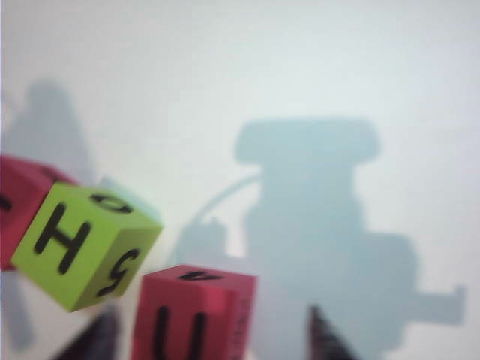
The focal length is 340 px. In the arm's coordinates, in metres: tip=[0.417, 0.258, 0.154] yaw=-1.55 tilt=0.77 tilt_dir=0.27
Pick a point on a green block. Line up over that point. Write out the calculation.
Green block: pixel (87, 241)
Going straight down, the gripper lands at: (276, 276)
Offset right in the image ≈ -0.094 m
Offset up in the image ≈ 0.019 m
Image right, in the arm's axes = (cos(yaw), sin(yaw)) = (cos(-1.55), sin(-1.55)) = (0.021, -1.000)
Image up, in the arm's axes = (-sin(yaw), cos(yaw)) = (1.000, 0.021)
Move = offset right · image right + offset up · image up = -0.094 · (0.021, -1.000) + 0.019 · (1.000, 0.021) = (0.017, 0.094) m
Target = tip + move = (0.417, 0.258) + (0.017, 0.094) = (0.434, 0.352) m
Distance to move = √(0.017² + 0.094²) = 0.096 m
Lined up before the move (within 0.02 m)? 0.096 ≥ 0.02, so no
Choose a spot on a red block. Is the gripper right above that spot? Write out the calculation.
Red block: pixel (27, 181)
Going straight down, the gripper lands at: (276, 276)
Offset right in the image ≈ -0.134 m
Offset up in the image ≈ 0.052 m
Image right, in the arm's axes = (cos(yaw), sin(yaw)) = (cos(-1.55), sin(-1.55)) = (0.021, -1.000)
Image up, in the arm's axes = (-sin(yaw), cos(yaw)) = (1.000, 0.021)
Move = offset right · image right + offset up · image up = -0.134 · (0.021, -1.000) + 0.052 · (1.000, 0.021) = (0.049, 0.135) m
Target = tip + move = (0.417, 0.258) + (0.049, 0.135) = (0.466, 0.393) m
Distance to move = √(0.049² + 0.135²) = 0.144 m
Lined up (within 0.02 m)? 0.144 ≥ 0.02, so no
